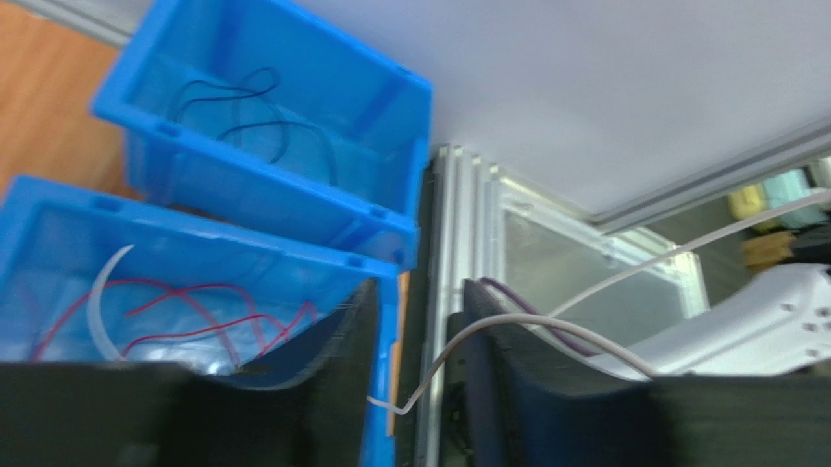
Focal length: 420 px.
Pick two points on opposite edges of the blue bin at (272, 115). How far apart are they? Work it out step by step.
True size ≈ 25.9 cm
Edge pixels: (111, 73), (426, 156)
Size in pixels = sqrt((426 - 111)^2 + (156 - 73)^2) = 326 px
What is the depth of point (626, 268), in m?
0.66
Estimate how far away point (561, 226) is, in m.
0.60
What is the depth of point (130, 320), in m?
0.29
